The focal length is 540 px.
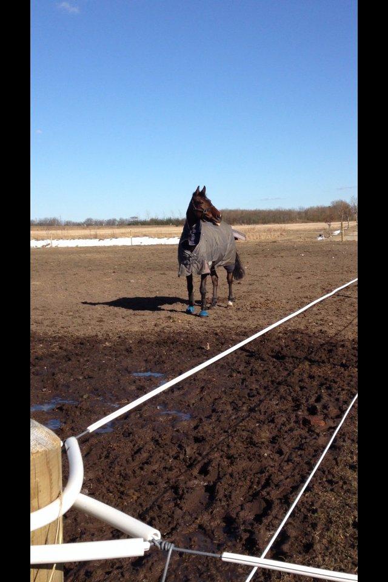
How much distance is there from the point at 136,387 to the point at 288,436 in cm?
213

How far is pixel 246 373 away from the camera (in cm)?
629

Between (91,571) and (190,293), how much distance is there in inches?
285

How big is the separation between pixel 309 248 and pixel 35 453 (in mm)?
22498

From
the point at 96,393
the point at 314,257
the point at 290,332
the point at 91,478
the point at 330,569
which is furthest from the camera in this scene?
the point at 314,257

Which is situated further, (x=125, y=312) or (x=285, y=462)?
(x=125, y=312)

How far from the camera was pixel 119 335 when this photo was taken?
8.41 metres

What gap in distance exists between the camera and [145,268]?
17406 millimetres

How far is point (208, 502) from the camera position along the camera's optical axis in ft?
11.1

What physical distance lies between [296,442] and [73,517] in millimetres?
1835

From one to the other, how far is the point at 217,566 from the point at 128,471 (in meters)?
1.19

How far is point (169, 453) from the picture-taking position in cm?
414

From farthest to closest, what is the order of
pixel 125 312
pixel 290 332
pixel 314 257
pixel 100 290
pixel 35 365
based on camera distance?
pixel 314 257 > pixel 100 290 > pixel 125 312 > pixel 290 332 > pixel 35 365

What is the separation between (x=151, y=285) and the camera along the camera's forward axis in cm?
1344

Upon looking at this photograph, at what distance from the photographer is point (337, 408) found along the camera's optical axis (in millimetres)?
4969

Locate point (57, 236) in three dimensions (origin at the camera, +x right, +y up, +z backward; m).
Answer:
(-10.46, 4.17, -41.31)

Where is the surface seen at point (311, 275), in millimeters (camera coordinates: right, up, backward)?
(3170, 418, -14523)

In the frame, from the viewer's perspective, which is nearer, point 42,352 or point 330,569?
point 330,569

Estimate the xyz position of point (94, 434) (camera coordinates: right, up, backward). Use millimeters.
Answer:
(-846, -1229, -4586)

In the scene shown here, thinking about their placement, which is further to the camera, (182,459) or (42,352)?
(42,352)

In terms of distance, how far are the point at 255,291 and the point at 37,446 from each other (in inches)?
430

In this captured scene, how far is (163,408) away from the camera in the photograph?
526 cm

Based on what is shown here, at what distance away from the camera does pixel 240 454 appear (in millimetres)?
4027
